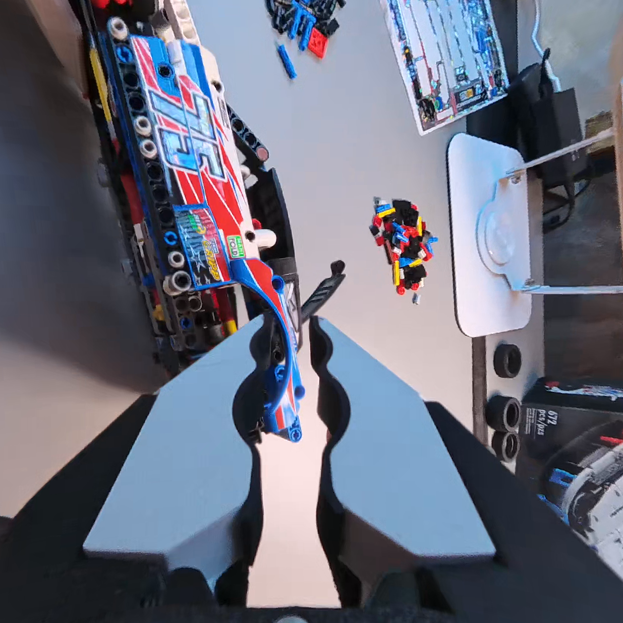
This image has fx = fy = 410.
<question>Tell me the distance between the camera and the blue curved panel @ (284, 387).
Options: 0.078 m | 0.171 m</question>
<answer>0.171 m</answer>
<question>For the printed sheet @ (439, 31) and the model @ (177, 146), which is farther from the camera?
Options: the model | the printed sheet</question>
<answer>the printed sheet</answer>
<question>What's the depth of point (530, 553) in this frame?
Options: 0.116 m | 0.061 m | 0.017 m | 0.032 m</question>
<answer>0.061 m</answer>
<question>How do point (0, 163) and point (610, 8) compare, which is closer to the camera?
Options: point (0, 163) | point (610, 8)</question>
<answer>point (0, 163)</answer>
